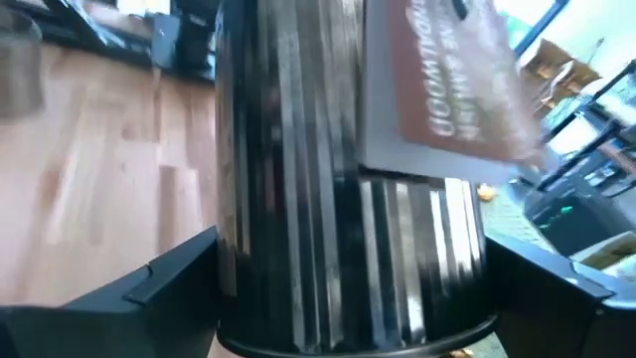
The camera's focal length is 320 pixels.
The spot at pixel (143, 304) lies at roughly 0.06 m from the camera.
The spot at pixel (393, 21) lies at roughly 0.07 m from the camera.
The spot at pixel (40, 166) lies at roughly 0.32 m from the camera.
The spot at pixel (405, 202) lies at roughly 0.07 m from the camera.
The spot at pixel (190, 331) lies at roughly 0.07 m from the camera.
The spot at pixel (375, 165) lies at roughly 0.07 m from the camera.
